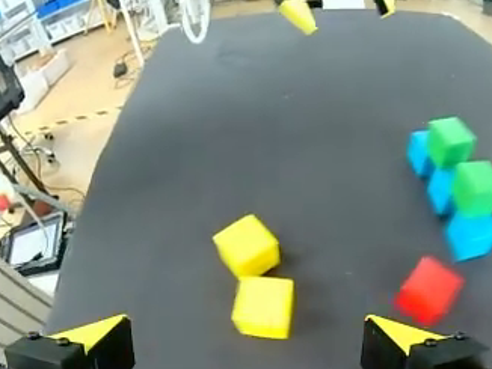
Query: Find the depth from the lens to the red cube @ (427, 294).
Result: around 6.7 inches
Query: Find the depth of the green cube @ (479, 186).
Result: around 7.1 inches
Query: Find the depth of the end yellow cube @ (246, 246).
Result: around 8.1 inches
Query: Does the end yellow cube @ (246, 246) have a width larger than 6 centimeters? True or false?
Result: false
